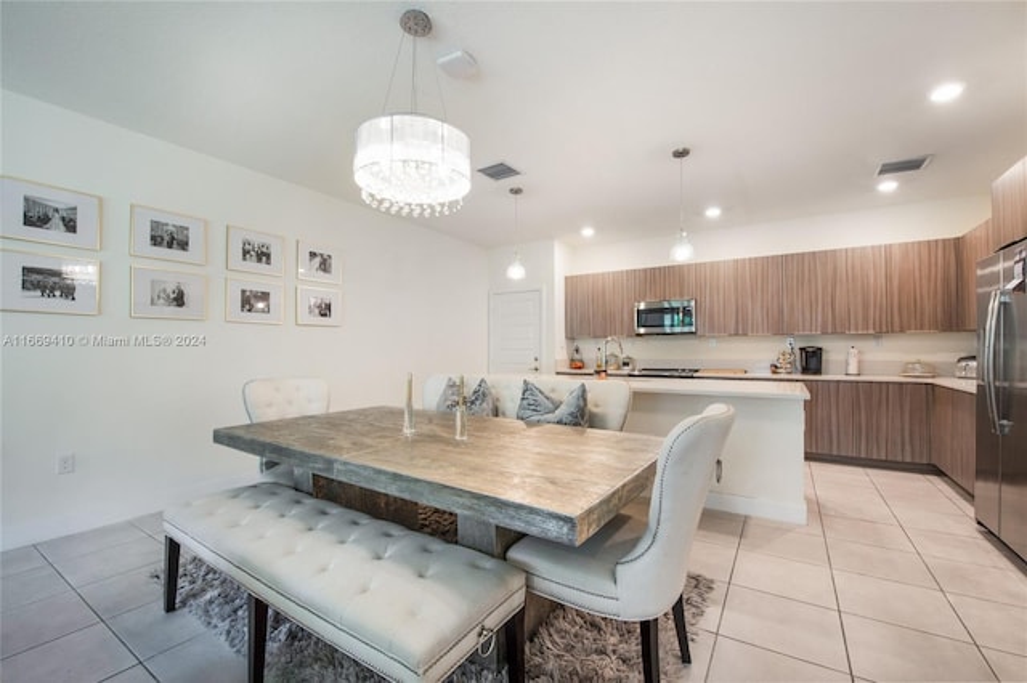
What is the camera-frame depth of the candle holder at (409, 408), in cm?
214.1
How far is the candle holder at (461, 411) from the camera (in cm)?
205.1
